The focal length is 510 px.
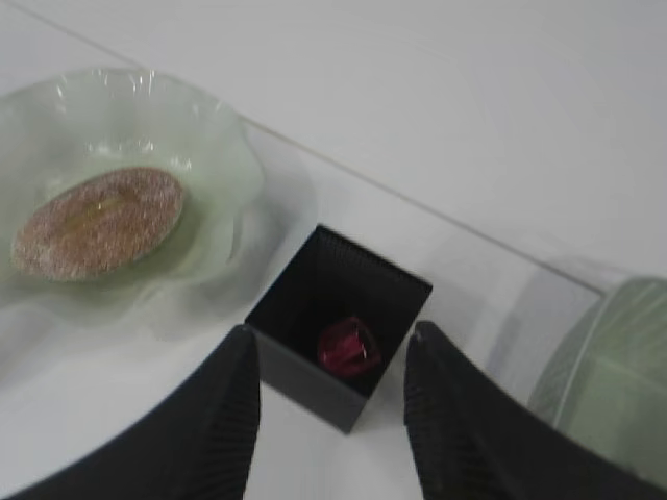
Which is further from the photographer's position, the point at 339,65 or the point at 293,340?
the point at 339,65

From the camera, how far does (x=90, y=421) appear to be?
320 mm

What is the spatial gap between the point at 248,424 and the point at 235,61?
1.483 feet

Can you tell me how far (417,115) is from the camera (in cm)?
47.7

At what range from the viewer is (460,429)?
79 mm

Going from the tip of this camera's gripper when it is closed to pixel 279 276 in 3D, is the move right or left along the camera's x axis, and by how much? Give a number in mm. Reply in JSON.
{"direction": "left", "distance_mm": 27}

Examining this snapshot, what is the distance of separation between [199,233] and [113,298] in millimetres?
74

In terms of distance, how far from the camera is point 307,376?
0.264 m

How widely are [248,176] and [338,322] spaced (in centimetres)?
12.2

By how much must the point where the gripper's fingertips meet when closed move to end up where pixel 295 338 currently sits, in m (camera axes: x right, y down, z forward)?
(-0.026, 0.049, 0.231)

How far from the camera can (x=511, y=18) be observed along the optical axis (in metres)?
0.564

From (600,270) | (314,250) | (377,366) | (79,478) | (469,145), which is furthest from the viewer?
(469,145)

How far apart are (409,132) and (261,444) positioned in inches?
11.33

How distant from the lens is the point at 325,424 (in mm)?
329

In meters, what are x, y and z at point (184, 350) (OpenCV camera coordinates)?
(-0.101, 0.081, 0.346)

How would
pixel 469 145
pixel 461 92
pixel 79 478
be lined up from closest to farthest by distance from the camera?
1. pixel 79 478
2. pixel 469 145
3. pixel 461 92

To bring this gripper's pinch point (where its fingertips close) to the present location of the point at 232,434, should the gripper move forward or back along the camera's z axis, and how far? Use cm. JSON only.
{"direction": "back", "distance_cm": 3.0}

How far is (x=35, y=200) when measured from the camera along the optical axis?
39.1 centimetres

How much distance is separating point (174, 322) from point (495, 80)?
1.233 ft

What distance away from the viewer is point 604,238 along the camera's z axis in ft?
1.369

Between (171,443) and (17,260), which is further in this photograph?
(17,260)

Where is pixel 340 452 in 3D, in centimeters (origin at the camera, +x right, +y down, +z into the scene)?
(0.3, 13.9, 32.0)

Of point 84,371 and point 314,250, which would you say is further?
point 84,371

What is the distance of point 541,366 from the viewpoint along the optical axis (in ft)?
1.172

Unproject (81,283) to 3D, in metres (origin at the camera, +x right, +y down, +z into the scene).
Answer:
(-0.173, 0.037, 0.351)

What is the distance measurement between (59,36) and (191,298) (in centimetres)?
31.8

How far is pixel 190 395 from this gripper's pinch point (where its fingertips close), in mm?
42
